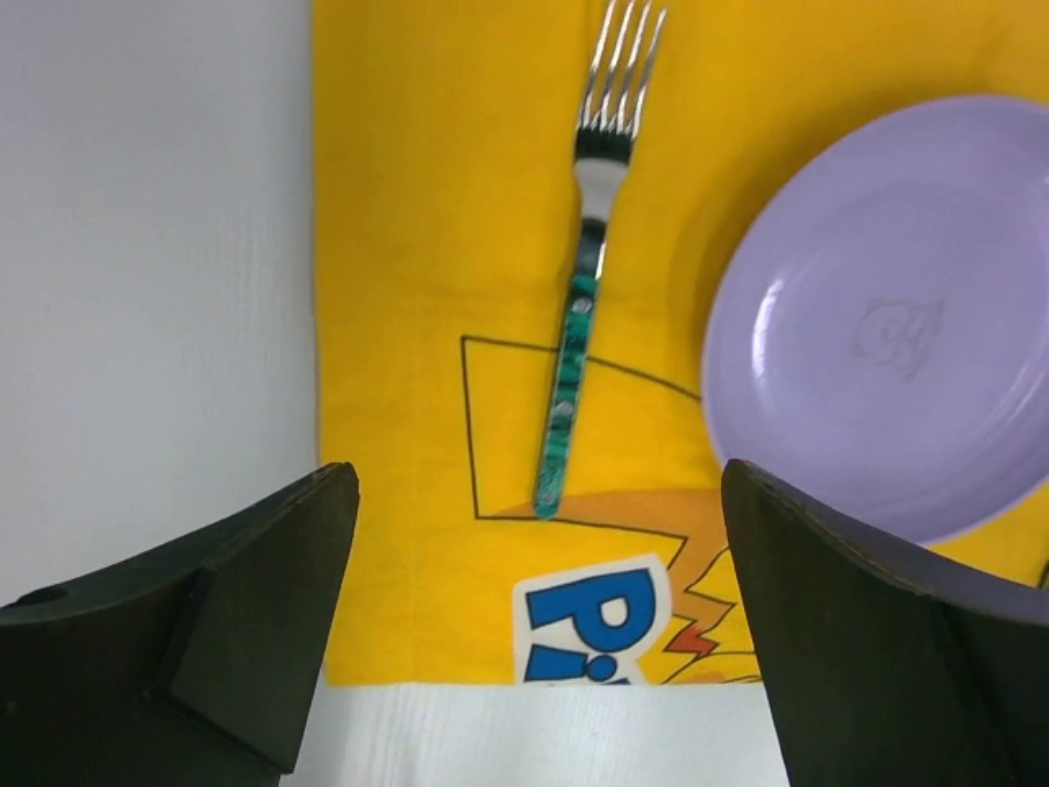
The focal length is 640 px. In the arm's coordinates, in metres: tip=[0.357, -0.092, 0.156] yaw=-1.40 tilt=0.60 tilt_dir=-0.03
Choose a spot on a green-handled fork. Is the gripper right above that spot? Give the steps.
Green-handled fork: at (613, 97)
Where the gripper would land: (497, 350)
Gap right in the picture ≈ 0.047 m
Gap up in the picture ≈ 0.101 m
Picture right, in the arm's axes = (cos(yaw), sin(yaw)) = (cos(-1.40), sin(-1.40)) = (0.170, -0.985)
Picture up, in the arm's axes = (-sin(yaw), cos(yaw)) = (0.985, 0.170)
Move = gap right × picture right + gap up × picture up = 0.047 × (0.170, -0.985) + 0.101 × (0.985, 0.170) = (0.107, -0.029) m
New position = tip + move = (0.357, -0.092) + (0.107, -0.029) = (0.464, -0.121) m
Length of the move = √(0.107² + (-0.029)²) = 0.111 m
Lined up (within 0.02 m)? 0.111 ≥ 0.02, so no
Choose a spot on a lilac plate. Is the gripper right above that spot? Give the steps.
Lilac plate: at (876, 353)
Where the gripper would land: (497, 350)
Gap right in the picture ≈ 0.174 m
Gap up in the picture ≈ -0.006 m
Picture right, in the arm's axes = (cos(yaw), sin(yaw)) = (cos(-1.40), sin(-1.40)) = (0.170, -0.985)
Picture up, in the arm's axes = (-sin(yaw), cos(yaw)) = (0.985, 0.170)
Move = gap right × picture right + gap up × picture up = 0.174 × (0.170, -0.985) + (-0.006) × (0.985, 0.170) = (0.024, -0.172) m
New position = tip + move = (0.357, -0.092) + (0.024, -0.172) = (0.381, -0.264) m
Length of the move = √(0.024² + (-0.172)²) = 0.174 m
Lined up (within 0.02 m)? 0.174 ≥ 0.02, so no
